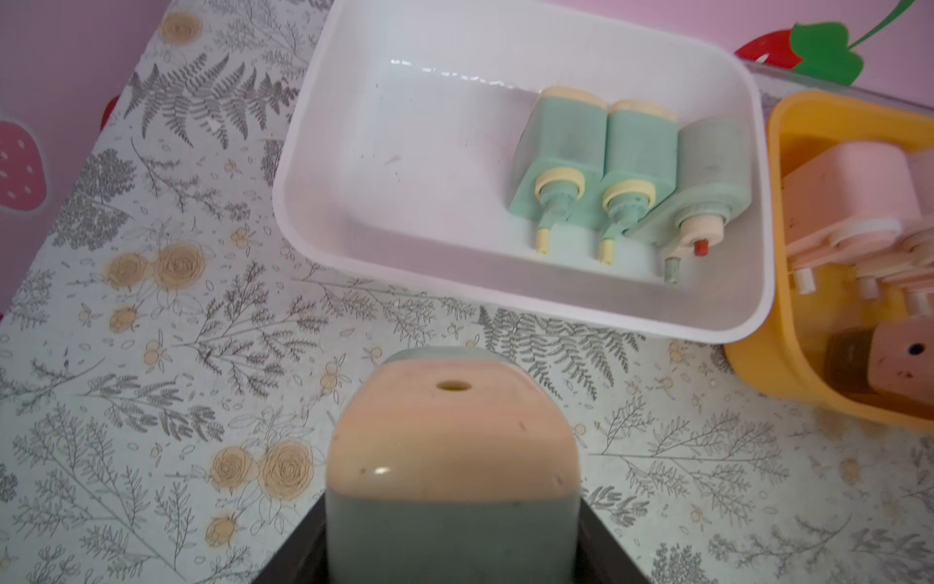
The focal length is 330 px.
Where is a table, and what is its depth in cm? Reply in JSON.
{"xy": [151, 354], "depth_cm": 25.9}
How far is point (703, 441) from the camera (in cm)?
26.6
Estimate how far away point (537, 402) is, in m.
0.075
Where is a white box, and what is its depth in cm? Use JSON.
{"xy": [298, 151], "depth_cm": 23.5}
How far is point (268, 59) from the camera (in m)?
0.329
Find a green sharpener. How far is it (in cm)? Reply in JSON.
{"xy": [453, 455], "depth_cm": 6.3}
